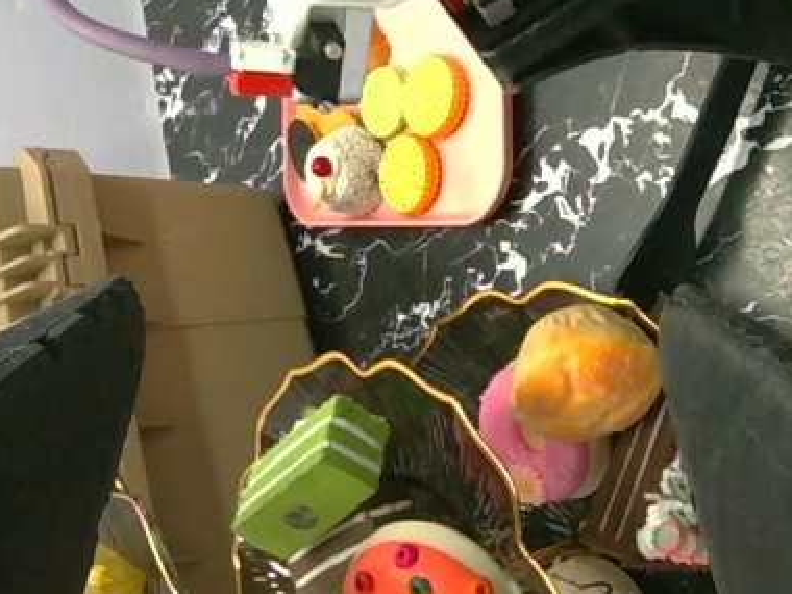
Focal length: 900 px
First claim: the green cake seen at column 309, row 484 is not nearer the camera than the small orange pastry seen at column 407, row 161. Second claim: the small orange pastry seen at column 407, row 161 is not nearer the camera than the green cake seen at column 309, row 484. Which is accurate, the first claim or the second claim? the second claim
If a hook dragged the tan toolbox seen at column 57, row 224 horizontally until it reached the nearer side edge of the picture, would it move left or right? left
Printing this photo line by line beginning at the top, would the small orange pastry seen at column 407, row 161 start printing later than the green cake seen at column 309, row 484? no
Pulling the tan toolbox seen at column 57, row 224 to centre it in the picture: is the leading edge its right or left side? right
